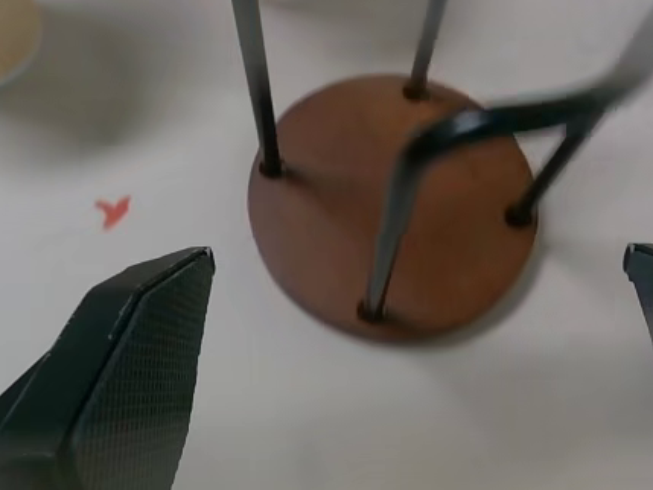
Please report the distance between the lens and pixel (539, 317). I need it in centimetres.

approximately 21.4 centimetres

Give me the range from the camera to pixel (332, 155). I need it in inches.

approximately 9.0 inches

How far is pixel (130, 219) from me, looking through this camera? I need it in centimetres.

approximately 22.6 centimetres

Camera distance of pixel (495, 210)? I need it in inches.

approximately 8.8 inches

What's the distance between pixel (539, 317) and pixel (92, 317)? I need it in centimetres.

approximately 17.7 centimetres

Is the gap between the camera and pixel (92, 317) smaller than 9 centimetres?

yes

